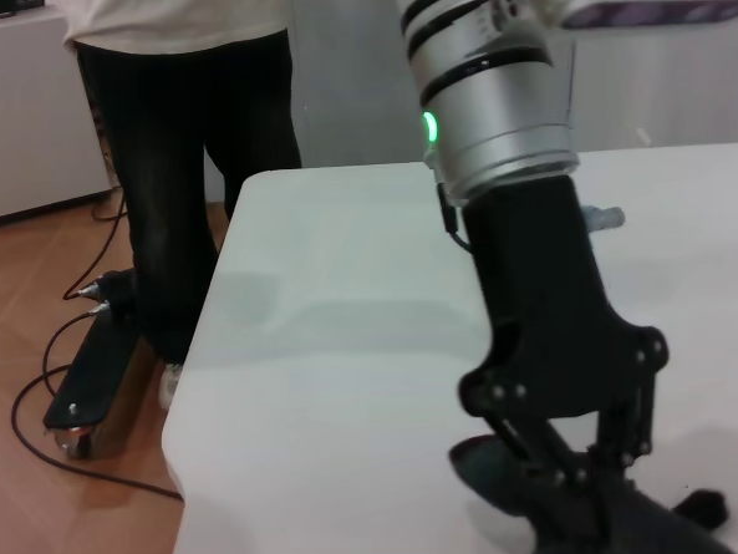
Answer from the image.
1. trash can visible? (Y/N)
N
